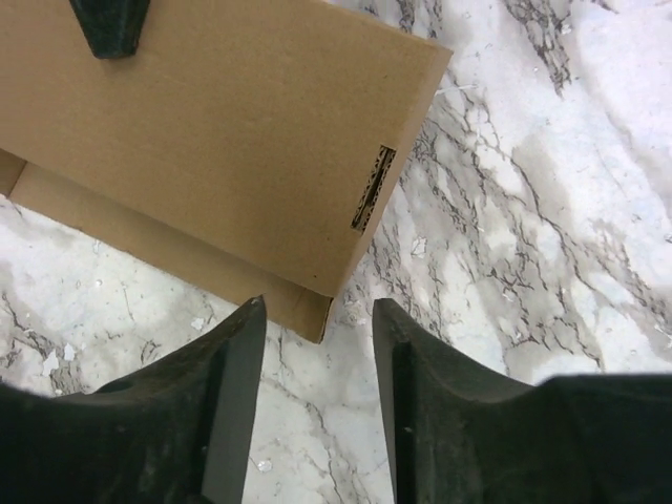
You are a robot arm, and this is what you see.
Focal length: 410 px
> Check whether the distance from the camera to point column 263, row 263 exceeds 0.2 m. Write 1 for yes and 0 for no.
0
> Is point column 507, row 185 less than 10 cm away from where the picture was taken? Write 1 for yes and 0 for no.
0
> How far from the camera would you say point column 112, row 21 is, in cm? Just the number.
12.6
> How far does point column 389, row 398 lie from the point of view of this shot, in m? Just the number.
0.119
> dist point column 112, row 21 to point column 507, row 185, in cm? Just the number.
19.3
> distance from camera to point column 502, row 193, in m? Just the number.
0.225
